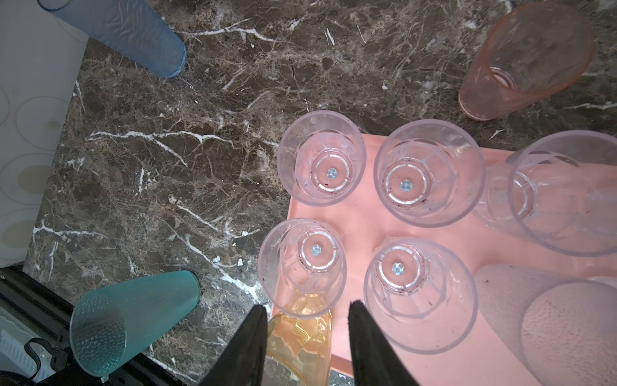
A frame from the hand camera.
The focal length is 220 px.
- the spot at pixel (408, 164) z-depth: 260mm
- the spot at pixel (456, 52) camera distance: 263mm
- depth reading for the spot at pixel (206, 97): 346mm
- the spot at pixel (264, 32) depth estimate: 327mm
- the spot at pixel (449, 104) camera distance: 261mm
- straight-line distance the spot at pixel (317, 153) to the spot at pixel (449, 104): 168mm
